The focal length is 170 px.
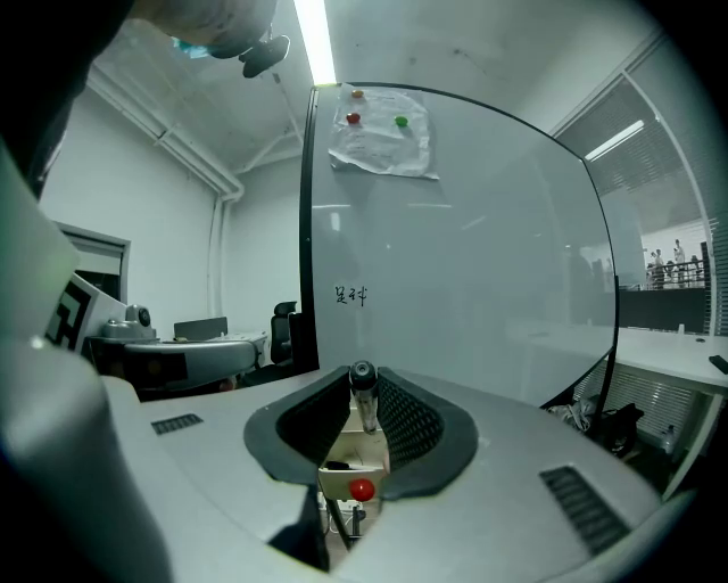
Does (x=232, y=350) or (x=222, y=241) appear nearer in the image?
(x=232, y=350)

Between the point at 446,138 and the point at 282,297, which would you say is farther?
the point at 282,297

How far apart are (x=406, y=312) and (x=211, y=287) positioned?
106.78 inches

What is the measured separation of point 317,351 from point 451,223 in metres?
0.31

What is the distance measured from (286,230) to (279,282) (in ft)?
2.37

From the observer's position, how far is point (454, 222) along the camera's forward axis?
27.8 cm

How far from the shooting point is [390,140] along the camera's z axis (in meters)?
0.28

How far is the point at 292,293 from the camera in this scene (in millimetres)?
2150

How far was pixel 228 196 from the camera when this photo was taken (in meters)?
1.98

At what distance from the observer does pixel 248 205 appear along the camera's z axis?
217.4 centimetres

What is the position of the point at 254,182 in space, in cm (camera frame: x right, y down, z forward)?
(-172.1, -165.0, 218.6)

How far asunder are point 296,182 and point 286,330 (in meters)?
2.07

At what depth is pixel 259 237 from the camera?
2.17 metres

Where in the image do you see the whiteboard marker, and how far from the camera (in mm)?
(362, 402), 102 mm

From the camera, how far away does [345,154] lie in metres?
0.27

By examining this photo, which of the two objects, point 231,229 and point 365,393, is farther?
point 231,229

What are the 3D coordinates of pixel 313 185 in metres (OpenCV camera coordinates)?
(-0.088, -0.178, 0.266)

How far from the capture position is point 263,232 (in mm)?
2169
